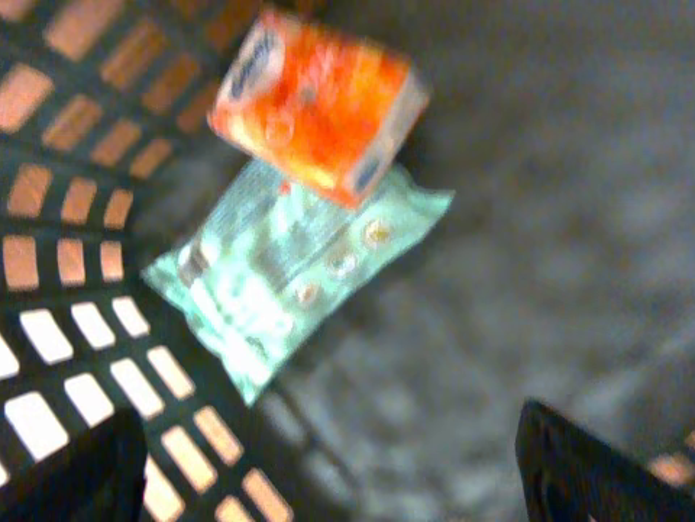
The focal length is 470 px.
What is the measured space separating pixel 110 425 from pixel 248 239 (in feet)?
0.476

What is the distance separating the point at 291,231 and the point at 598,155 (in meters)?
0.140

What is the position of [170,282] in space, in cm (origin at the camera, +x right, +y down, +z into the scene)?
(-9.4, 1.1, 24.5)

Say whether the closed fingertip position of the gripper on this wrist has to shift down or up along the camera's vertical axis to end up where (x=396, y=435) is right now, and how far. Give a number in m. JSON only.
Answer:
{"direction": "down", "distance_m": 0.052}

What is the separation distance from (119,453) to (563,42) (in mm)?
231

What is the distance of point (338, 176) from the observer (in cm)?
17.7

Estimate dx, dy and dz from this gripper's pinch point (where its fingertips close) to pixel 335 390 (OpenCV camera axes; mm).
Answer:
(-3, 32, 143)

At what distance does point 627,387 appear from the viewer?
0.208 meters

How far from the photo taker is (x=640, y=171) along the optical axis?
0.206 metres

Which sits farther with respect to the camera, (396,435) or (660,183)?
(396,435)

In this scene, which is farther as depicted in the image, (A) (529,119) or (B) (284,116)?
(A) (529,119)

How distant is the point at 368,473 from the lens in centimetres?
23.7

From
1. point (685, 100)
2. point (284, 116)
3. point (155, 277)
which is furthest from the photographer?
point (155, 277)

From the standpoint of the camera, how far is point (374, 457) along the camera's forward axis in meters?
0.236

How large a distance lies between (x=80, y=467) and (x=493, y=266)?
0.610ft

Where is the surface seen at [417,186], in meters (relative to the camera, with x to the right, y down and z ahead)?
(0.033, -0.035, 0.222)

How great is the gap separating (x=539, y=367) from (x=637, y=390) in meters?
0.041

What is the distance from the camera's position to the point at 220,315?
0.227 metres

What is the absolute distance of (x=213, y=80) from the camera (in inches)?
8.42

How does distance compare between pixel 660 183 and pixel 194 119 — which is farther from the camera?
pixel 194 119

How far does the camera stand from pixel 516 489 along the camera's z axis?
222mm

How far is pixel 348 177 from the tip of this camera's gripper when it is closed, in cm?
10.5

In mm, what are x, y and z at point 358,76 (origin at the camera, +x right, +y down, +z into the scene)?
(4, -68, 174)

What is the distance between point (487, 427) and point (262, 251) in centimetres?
13.4

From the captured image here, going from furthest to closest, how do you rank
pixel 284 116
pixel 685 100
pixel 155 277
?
1. pixel 155 277
2. pixel 685 100
3. pixel 284 116

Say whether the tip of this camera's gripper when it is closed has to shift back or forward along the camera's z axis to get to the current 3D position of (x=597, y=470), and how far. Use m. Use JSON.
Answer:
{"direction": "back", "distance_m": 0.028}

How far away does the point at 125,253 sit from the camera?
0.829 feet
